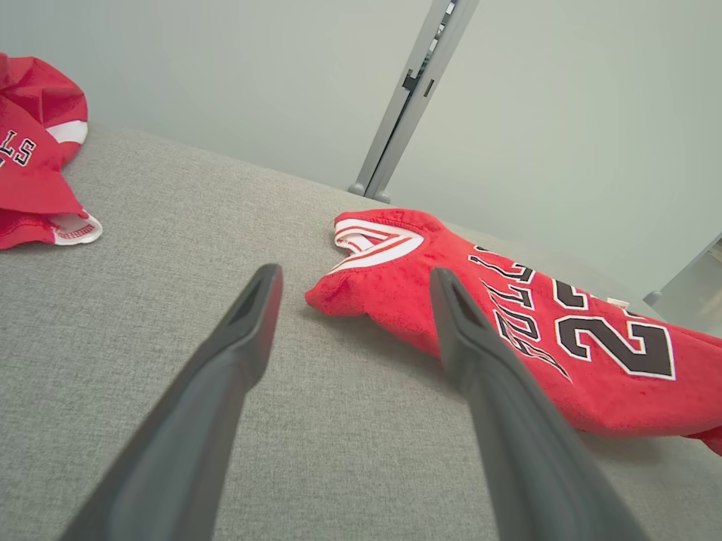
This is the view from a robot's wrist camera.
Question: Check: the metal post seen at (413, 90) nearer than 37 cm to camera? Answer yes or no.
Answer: no

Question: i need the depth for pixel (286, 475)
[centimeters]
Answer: Depth: 18.9 cm.

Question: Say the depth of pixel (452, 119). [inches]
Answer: Roughly 31.2 in from the viewpoint.

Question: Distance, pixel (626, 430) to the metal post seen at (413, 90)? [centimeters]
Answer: Roughly 68.9 cm.

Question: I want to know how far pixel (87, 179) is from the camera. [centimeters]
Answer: Close to 29.1 cm.

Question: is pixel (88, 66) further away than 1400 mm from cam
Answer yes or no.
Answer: no

